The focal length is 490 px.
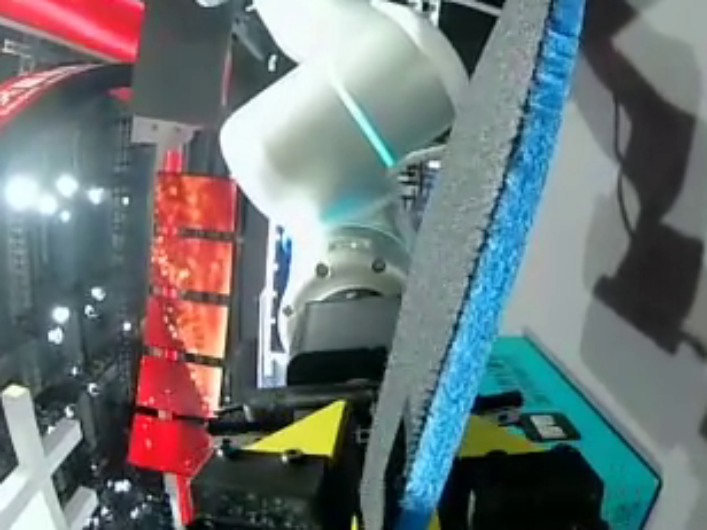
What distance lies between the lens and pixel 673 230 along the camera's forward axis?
0.347m

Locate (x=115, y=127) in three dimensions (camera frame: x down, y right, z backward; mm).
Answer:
(-1665, -3067, -5483)

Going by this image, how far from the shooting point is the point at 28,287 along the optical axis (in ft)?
15.160

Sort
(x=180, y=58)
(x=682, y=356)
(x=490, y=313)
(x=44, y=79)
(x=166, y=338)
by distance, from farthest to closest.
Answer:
(x=166, y=338) > (x=44, y=79) > (x=180, y=58) > (x=682, y=356) > (x=490, y=313)

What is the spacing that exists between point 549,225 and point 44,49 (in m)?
5.420

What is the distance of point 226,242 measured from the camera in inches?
233.54

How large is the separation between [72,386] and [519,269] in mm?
6464

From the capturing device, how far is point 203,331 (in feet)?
20.011

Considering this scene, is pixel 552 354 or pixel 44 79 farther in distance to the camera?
pixel 44 79

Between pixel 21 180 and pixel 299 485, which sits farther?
pixel 21 180

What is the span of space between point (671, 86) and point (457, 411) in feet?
1.385

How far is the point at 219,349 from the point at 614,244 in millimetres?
6148

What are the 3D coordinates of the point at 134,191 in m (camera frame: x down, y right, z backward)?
(-0.887, -2.844, -5.767)

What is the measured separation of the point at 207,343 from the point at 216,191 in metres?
1.944

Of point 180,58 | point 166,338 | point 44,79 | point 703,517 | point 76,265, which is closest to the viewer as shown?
point 703,517

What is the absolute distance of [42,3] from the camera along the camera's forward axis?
321.0 cm

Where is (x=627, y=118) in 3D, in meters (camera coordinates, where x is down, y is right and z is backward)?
(-0.149, 0.278, -0.424)

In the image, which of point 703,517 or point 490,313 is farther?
point 703,517

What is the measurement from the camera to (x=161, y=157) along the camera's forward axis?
571.7 centimetres

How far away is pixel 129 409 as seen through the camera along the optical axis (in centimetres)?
628.6

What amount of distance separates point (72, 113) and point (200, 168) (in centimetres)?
179.1

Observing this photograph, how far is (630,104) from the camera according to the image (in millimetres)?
418

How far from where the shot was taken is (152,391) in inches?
242.79
